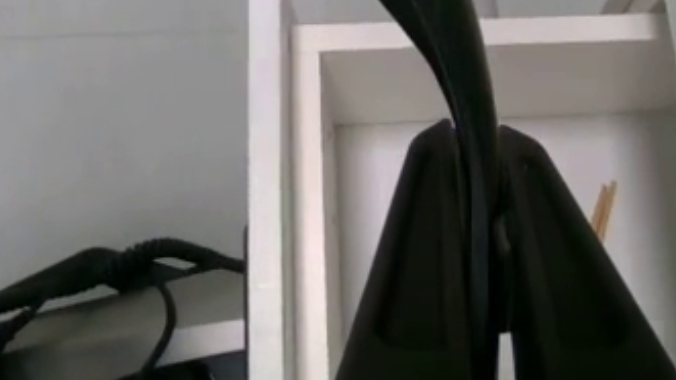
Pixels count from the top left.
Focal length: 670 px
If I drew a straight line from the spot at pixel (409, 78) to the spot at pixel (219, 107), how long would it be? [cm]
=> Approximately 53.4 cm.
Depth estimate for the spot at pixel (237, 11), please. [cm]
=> Close to 96.8 cm.
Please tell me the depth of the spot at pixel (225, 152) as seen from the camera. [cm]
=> That's 92.2 cm.
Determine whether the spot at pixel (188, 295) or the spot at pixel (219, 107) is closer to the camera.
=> Should be the spot at pixel (188, 295).
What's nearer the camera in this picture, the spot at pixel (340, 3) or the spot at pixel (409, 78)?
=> Pretty sure it's the spot at pixel (409, 78).
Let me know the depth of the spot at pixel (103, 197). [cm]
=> About 92.8 cm.
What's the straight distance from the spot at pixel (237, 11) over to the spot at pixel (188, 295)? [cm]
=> About 46.7 cm apart.
